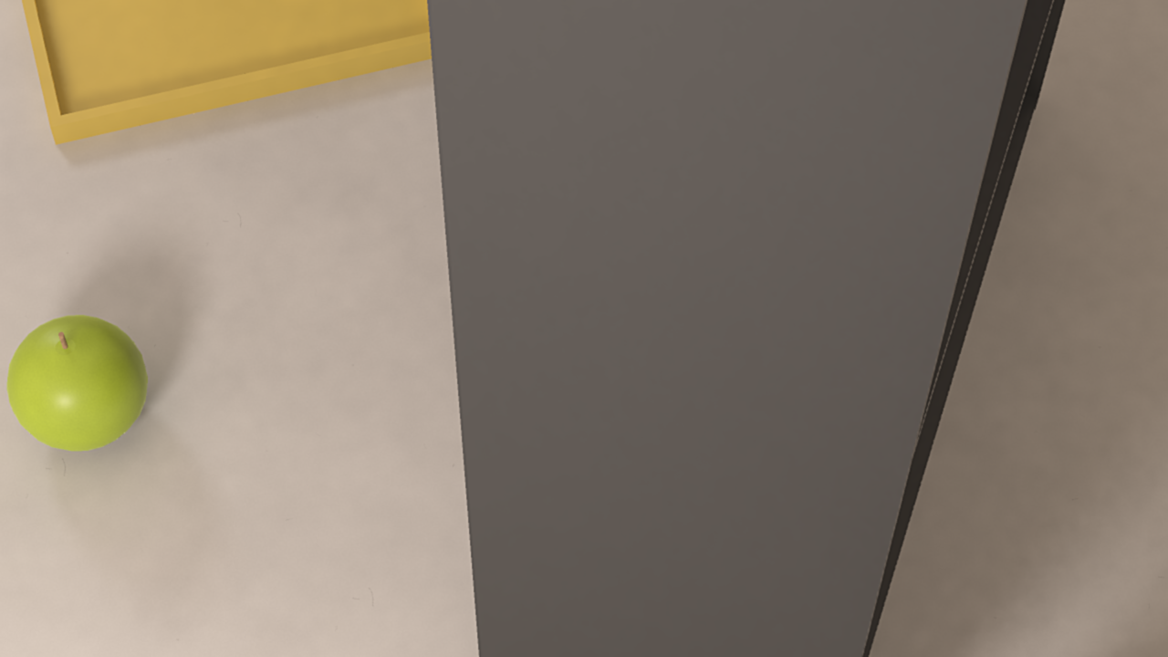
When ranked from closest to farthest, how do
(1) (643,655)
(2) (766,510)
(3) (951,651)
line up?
(2) (766,510), (1) (643,655), (3) (951,651)

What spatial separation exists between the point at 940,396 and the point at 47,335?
1.394ft

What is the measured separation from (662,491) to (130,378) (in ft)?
1.139

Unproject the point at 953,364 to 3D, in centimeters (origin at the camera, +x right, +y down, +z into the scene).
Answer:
(18.1, 1.8, 102.1)

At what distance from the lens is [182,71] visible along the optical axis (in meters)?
1.140

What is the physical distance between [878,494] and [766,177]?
0.489 feet

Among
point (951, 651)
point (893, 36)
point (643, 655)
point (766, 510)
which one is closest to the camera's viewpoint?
point (893, 36)

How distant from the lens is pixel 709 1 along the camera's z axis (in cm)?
52.7

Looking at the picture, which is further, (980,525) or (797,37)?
(980,525)

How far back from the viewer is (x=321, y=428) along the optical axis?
1.010m

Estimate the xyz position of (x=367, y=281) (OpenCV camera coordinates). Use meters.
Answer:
(-0.110, -0.024, 1.061)

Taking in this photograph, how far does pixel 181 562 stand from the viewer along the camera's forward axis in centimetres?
96.6

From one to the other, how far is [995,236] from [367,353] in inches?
12.80

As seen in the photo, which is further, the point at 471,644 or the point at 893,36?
the point at 471,644

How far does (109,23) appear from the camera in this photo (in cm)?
116.1

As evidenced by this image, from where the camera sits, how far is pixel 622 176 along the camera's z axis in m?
0.594

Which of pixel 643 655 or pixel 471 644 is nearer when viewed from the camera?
pixel 643 655

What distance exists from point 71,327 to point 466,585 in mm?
220

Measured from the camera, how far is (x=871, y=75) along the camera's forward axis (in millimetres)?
528

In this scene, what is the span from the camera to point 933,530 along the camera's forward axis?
3.209 ft

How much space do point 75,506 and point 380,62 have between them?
30.7 centimetres

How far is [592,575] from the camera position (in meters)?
0.789

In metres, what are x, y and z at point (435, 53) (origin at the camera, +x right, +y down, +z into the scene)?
(-0.041, -0.076, 0.580)
